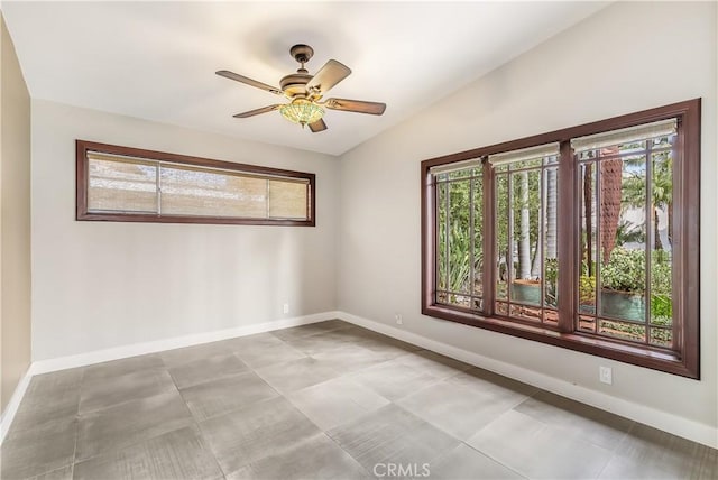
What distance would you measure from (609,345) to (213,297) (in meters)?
4.28

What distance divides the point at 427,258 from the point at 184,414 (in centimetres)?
293

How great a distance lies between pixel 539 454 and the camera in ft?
7.14

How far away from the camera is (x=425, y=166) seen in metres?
4.21

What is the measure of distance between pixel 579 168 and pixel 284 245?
379 cm

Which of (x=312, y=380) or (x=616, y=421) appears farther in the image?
(x=312, y=380)

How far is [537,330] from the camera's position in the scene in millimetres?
3207

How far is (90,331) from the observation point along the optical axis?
3682 millimetres

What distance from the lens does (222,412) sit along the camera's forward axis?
106 inches

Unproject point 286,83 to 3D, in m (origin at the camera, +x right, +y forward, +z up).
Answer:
(-0.55, 2.61, 1.19)

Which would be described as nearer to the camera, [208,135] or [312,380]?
[312,380]

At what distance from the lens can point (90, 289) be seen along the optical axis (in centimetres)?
367

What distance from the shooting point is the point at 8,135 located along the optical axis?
100 inches

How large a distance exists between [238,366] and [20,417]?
5.43 ft

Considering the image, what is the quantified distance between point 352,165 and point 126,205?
121 inches

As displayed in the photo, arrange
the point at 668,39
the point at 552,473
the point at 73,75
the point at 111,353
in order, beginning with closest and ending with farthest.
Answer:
the point at 552,473, the point at 668,39, the point at 73,75, the point at 111,353

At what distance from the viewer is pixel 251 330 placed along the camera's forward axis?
15.8ft

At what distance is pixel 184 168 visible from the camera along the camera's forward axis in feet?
14.1

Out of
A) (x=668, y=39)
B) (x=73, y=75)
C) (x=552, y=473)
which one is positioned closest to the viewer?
(x=552, y=473)

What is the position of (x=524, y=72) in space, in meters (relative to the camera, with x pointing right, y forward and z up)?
(1.58, 3.28, 1.60)

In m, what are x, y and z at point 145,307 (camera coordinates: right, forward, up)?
(-2.50, 4.01, -0.79)

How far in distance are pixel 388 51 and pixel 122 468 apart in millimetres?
3605

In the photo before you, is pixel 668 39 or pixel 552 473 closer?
pixel 552 473
